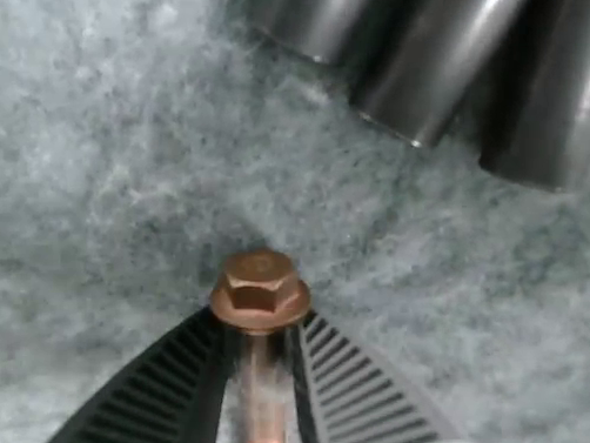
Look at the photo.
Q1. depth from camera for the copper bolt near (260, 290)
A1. About 10cm

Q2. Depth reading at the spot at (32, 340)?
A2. About 13cm

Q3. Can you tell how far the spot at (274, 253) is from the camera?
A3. About 11cm

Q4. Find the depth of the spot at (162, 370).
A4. About 10cm

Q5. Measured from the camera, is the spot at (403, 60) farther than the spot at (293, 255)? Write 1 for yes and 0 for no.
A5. 0

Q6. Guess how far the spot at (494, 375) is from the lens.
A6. About 13cm

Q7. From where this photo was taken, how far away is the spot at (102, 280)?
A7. About 12cm

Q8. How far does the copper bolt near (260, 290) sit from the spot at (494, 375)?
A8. About 6cm

